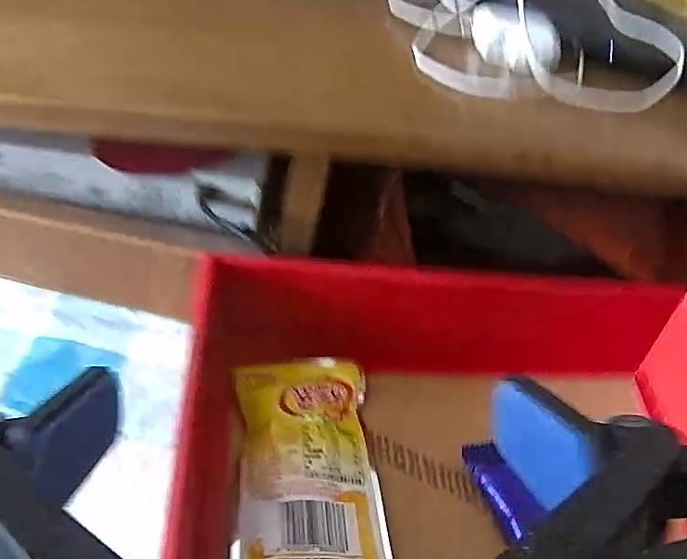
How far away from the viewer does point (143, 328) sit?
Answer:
Roughly 0.390 meters from the viewpoint.
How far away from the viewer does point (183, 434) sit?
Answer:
Roughly 0.262 meters from the viewpoint.
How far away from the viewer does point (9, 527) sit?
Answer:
Roughly 0.070 meters from the viewpoint.
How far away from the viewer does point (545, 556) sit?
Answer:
Roughly 0.068 meters from the viewpoint.
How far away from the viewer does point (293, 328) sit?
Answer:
Roughly 0.373 meters from the viewpoint.
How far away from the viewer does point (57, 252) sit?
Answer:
Roughly 0.378 meters from the viewpoint.
